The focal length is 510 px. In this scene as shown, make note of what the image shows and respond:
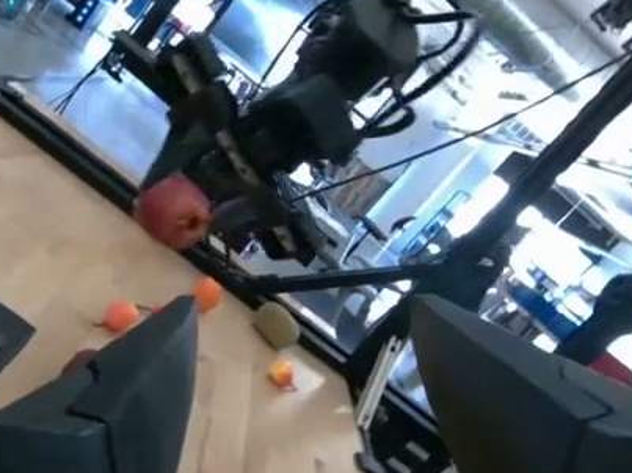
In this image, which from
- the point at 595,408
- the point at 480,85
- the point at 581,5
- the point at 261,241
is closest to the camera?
the point at 595,408

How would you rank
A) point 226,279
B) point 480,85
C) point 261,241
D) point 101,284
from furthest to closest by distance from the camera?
point 480,85, point 226,279, point 101,284, point 261,241

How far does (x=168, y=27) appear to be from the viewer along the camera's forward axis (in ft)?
4.082

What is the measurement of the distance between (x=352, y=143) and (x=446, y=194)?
495.9 centimetres

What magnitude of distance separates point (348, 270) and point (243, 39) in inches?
26.39

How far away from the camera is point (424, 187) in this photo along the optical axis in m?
5.181

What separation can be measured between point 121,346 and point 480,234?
759 millimetres

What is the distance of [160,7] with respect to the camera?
4.001 feet

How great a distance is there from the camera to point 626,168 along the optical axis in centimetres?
482.6

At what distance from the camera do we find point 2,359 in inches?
7.20

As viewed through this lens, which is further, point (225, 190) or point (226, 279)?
point (226, 279)

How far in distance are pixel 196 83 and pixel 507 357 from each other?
32.4 centimetres

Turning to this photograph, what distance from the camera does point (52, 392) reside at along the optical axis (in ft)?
0.205

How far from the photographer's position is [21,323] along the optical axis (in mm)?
206

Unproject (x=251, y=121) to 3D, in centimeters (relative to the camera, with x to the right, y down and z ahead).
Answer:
(-4.7, -8.3, 36.3)

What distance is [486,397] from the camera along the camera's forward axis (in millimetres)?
82

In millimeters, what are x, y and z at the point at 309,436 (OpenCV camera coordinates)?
(-9, 236, 608)

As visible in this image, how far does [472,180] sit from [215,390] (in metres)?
4.872

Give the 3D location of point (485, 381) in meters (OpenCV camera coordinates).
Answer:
(0.026, 0.022, 0.082)

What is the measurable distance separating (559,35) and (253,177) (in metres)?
4.647

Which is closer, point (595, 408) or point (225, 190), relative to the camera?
point (595, 408)

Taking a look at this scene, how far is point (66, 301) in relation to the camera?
1.534 ft

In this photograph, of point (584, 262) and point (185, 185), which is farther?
point (584, 262)
